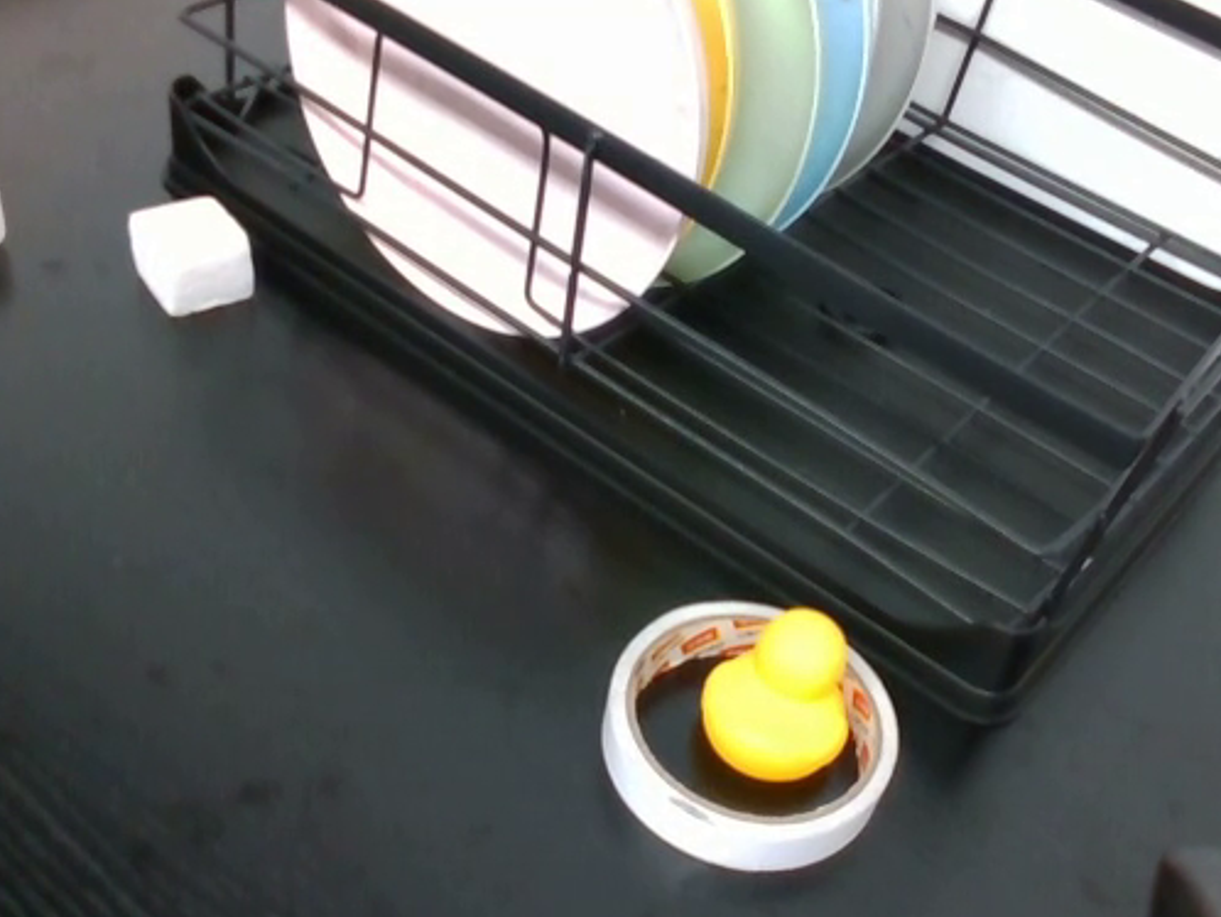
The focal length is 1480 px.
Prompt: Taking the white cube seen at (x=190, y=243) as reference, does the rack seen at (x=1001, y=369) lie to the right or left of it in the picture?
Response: right

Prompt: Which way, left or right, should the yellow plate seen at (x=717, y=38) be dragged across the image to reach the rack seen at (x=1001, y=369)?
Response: right

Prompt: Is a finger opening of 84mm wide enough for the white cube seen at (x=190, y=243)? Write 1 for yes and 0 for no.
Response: 1

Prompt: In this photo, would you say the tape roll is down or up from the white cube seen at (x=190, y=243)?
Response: down

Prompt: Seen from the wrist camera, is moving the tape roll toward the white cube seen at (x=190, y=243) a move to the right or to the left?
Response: left

